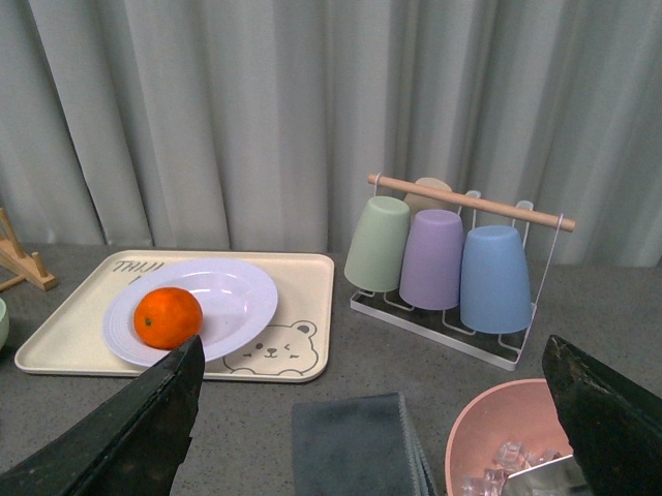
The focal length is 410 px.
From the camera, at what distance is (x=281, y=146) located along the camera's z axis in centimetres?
62.6

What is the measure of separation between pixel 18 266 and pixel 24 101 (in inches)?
9.90

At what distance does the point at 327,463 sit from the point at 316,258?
0.370 metres

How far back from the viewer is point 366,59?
58.1 centimetres

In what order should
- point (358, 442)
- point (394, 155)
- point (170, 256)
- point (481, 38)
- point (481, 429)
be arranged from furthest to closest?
point (170, 256) → point (394, 155) → point (481, 38) → point (358, 442) → point (481, 429)

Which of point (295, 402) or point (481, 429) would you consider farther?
point (295, 402)

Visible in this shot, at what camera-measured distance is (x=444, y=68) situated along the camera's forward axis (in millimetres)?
597

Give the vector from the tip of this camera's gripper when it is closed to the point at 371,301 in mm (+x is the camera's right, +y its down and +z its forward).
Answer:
(50, 47, 492)

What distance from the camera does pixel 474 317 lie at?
46.3 cm

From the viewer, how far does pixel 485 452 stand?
35.0 cm

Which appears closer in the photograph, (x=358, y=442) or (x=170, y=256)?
(x=358, y=442)

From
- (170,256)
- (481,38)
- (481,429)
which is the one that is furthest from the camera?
(170,256)

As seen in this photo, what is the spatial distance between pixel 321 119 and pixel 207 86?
0.174m

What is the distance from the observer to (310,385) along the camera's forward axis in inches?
18.52

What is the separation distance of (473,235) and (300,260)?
32.4 centimetres

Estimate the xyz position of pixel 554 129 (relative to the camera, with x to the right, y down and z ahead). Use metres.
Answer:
(0.353, -0.195, 0.645)

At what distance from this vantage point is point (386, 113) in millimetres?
612

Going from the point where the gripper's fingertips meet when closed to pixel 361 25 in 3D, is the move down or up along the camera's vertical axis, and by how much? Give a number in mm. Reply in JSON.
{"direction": "up", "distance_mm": 335}

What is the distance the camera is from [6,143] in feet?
2.143

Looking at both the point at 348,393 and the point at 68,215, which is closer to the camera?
the point at 348,393

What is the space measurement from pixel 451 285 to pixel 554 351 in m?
0.395

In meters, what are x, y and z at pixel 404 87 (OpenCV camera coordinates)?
(0.111, -0.250, 0.620)

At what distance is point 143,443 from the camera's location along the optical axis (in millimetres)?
73

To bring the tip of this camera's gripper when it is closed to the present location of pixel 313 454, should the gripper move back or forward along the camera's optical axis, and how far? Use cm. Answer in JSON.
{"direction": "forward", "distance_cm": 28.6}

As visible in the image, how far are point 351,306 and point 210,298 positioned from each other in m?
0.209

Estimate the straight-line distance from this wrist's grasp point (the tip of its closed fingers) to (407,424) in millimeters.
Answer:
340

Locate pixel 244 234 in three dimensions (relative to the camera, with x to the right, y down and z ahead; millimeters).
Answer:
(-154, -33, 731)
